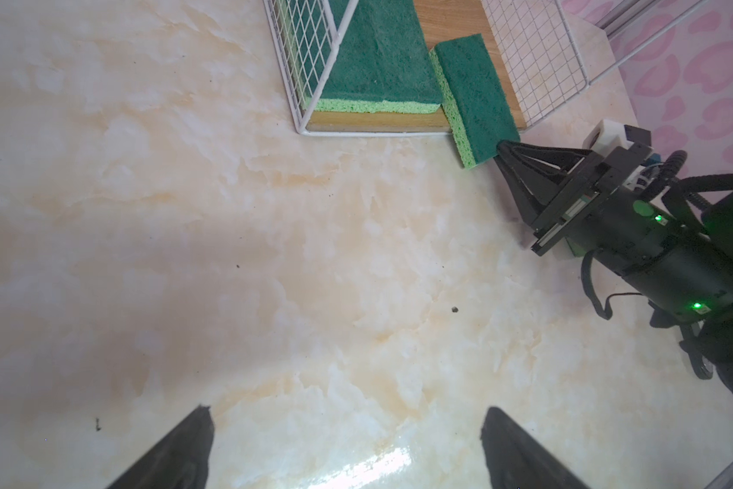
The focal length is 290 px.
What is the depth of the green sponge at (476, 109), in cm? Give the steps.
Real size: about 12.1 cm
Edge pixels: (452, 40), (493, 156)
Apparent size = sqrt((493 - 452)^2 + (156 - 40)^2) = 123 px
Distance = focal length * real size / apparent size = 290 * 12.1 / 123 = 28.5 cm
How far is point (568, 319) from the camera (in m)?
0.33
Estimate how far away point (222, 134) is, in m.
0.21
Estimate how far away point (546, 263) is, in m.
0.33
